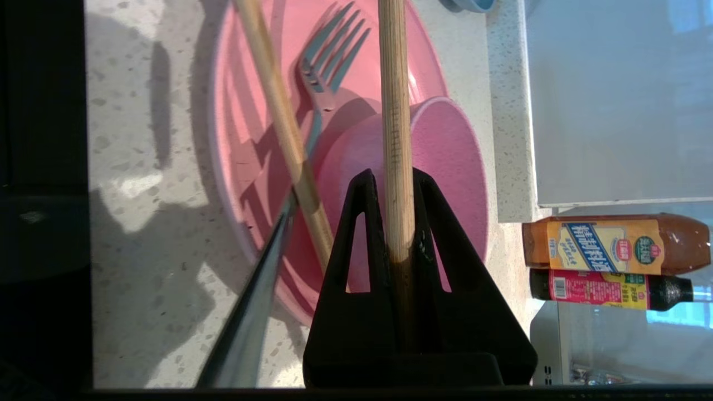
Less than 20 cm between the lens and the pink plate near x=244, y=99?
Yep
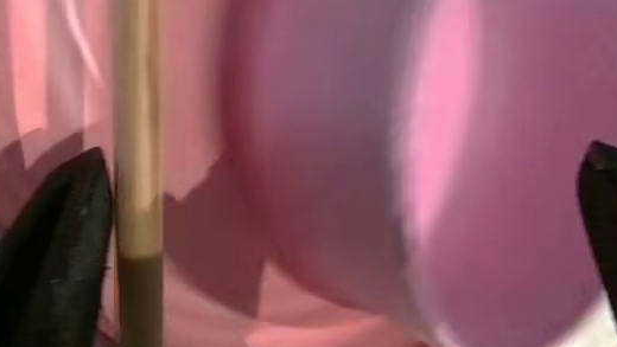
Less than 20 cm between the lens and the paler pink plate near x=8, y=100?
Yep
